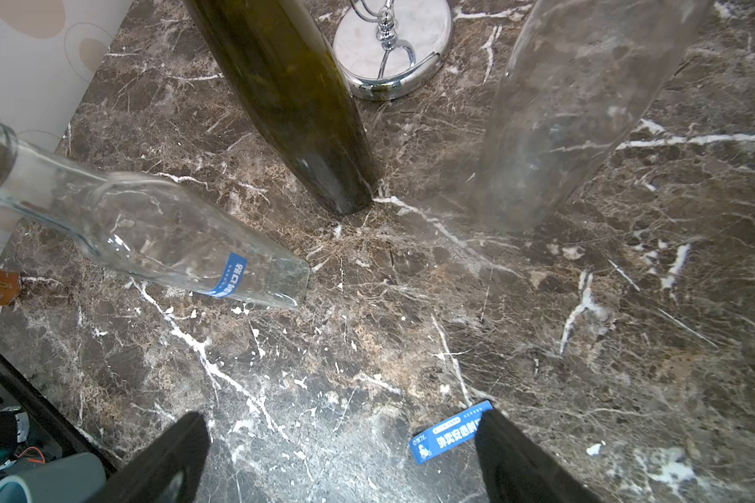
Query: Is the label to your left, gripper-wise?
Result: yep
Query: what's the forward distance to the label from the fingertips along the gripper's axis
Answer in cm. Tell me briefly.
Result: 11.8 centimeters or so.
